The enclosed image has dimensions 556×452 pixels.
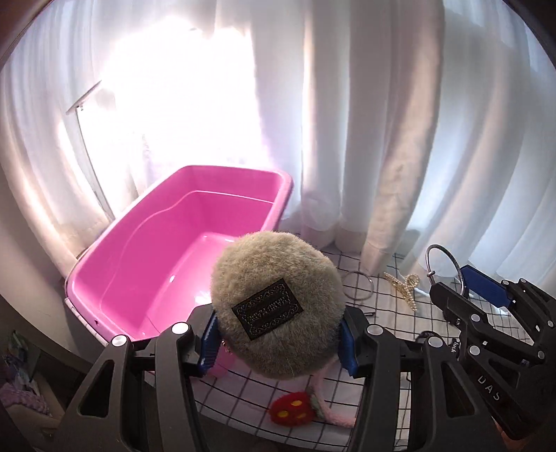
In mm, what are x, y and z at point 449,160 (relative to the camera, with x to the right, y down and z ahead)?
(311, -123, 287)

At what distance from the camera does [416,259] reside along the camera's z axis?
376 mm

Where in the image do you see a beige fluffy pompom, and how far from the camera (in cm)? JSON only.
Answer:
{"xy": [275, 304], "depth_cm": 8.3}

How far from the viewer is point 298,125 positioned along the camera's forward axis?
33.0 cm

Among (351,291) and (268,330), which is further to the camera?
(351,291)

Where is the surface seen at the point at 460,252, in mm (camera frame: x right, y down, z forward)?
(341, 45, 292)

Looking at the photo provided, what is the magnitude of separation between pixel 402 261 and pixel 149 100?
2.106 ft

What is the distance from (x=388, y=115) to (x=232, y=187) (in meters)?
0.31

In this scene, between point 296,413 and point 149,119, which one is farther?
point 149,119

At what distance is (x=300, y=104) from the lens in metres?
0.30

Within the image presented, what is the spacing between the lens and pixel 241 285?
0.09m

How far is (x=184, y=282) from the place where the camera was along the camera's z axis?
1.327ft

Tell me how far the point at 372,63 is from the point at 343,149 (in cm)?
15.7

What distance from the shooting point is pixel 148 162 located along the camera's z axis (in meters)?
0.39

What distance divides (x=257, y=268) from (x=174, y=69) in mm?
427

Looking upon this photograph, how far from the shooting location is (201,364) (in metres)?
0.06

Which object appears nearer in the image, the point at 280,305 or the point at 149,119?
the point at 280,305

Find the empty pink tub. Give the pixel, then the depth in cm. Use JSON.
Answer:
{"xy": [155, 265], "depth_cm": 36.7}

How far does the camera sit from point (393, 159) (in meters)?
0.29
